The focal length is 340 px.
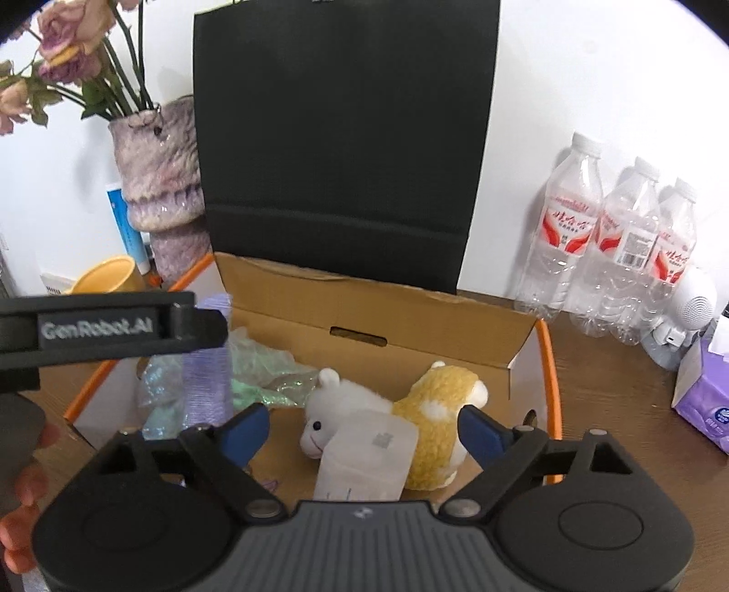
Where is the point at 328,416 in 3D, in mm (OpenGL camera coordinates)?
(-25, -61, -229)

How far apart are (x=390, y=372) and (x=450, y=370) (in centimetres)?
7.8

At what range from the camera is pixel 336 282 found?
308 mm

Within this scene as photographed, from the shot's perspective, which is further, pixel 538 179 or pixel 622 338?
pixel 622 338

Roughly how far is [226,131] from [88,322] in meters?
0.256

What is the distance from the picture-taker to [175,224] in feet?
1.104

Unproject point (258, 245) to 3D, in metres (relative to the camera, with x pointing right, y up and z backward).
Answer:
(-0.106, 0.082, -0.317)

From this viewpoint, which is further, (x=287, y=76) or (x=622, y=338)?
(x=622, y=338)

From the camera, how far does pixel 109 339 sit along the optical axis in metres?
0.070

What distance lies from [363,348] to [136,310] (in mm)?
265

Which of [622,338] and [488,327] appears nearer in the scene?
[488,327]

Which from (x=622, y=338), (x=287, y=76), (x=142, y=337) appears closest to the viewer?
(x=142, y=337)

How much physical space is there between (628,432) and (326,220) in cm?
36.5

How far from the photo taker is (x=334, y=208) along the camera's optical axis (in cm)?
27.4

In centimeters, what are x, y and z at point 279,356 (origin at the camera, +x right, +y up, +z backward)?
(-6.9, -2.3, -27.0)

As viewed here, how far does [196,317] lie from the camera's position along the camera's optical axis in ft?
0.324

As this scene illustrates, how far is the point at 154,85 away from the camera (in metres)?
0.320

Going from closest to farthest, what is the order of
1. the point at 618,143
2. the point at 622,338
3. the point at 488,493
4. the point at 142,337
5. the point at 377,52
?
1. the point at 488,493
2. the point at 142,337
3. the point at 377,52
4. the point at 618,143
5. the point at 622,338

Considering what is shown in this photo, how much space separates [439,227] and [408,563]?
0.827 ft

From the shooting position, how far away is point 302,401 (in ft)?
0.907

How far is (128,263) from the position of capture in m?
0.325

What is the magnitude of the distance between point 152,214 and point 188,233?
0.058 meters

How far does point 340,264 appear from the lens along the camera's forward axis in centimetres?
30.8
